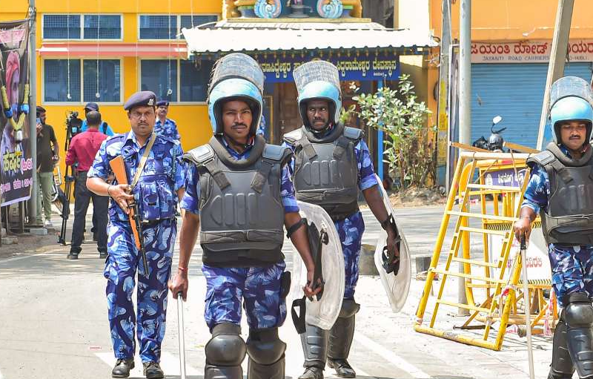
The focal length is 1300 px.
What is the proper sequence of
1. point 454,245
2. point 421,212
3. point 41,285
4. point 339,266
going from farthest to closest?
point 421,212 > point 41,285 > point 454,245 > point 339,266

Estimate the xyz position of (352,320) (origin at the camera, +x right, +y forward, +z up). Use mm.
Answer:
(390, 9049, -910)

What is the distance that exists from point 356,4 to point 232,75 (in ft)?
85.5

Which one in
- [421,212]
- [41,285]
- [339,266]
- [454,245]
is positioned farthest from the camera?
[421,212]

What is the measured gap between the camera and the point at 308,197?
894 cm

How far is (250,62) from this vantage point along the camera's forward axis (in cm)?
704

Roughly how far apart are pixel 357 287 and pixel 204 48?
15653mm

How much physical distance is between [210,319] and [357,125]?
82.8 feet

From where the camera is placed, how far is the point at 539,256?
10.9 metres

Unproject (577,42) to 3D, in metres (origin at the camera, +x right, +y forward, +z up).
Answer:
(6.64, 30.80, 3.46)

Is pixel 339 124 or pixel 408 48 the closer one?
pixel 339 124

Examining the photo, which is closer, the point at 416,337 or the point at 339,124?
the point at 339,124

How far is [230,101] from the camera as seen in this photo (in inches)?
268

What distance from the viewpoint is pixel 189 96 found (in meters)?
33.8

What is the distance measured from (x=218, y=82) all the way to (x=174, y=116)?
26.9 metres

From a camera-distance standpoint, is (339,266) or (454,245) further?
(454,245)

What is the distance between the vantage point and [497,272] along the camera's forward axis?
12.5m

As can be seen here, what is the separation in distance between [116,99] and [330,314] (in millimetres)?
25800

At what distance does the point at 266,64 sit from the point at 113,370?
21.6 metres

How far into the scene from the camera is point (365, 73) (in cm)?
3016

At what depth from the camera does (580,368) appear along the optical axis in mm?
8369

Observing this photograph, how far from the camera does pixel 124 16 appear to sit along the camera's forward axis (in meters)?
33.6

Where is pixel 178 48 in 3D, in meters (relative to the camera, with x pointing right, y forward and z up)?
(-3.04, 33.39, 3.62)
